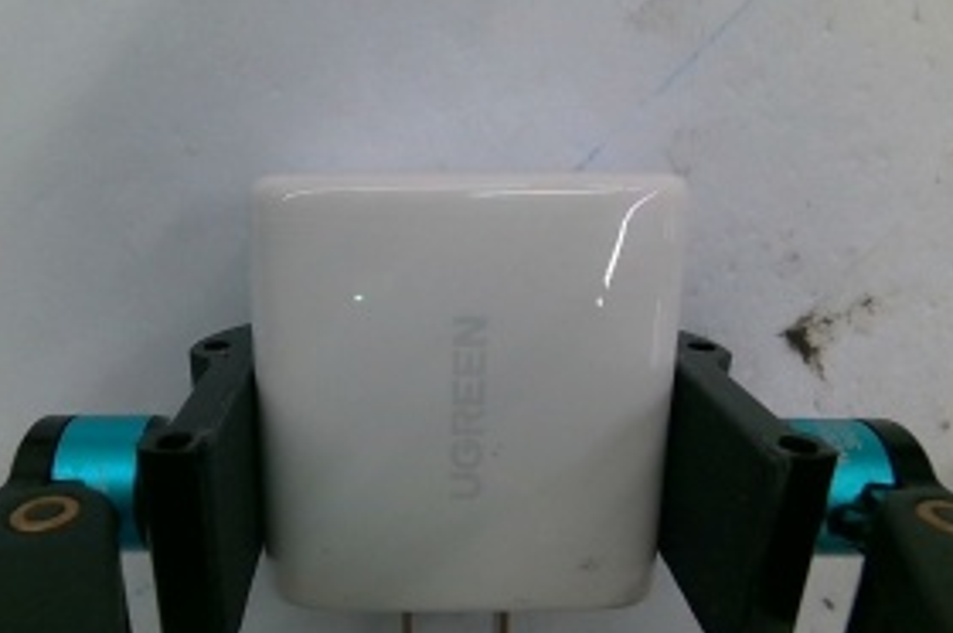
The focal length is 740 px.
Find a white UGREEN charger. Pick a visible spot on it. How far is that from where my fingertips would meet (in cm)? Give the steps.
Where the fingertips would meet: at (451, 387), depth ≈ 11.2 cm
White UGREEN charger: at (467, 297), depth ≈ 7.0 cm
Forward = object depth − fingertip depth = 7.0 − 11.2 = -4.2 cm
Right of the fingertips ≈ -0.2 cm
Down from the fingertips ≈ -0.9 cm
Straight-line distance = √(forward² + right² + down²) = √((-4.2)² + (-0.2)² + (-0.9)²) = 4.3 cm
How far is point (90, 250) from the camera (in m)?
0.102
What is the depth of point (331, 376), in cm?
7.2
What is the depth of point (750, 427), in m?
0.065
